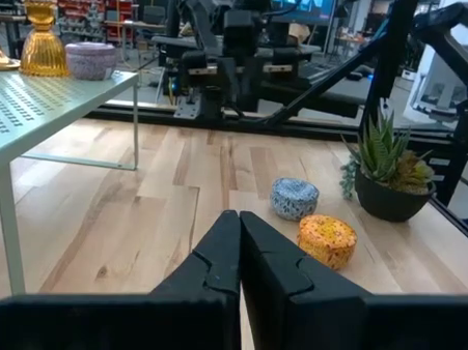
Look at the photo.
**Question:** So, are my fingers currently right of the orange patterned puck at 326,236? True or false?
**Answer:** False.

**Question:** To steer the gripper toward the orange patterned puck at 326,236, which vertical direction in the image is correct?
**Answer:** down

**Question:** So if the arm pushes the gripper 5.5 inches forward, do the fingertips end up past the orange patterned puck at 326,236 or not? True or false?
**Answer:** False.

